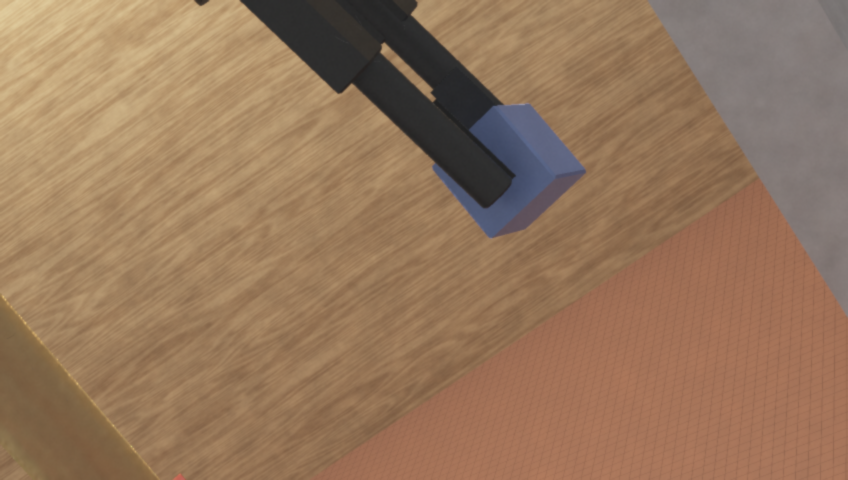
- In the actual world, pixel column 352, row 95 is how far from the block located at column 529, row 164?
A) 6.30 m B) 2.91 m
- B
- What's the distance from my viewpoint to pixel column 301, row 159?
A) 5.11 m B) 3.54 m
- B
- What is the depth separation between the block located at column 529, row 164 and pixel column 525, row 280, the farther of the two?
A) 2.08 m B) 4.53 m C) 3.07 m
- C
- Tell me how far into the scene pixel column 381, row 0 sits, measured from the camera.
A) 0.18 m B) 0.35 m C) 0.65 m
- C
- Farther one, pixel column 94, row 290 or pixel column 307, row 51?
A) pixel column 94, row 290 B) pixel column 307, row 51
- A
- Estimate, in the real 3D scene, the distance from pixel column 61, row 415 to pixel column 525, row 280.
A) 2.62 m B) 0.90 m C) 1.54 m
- A
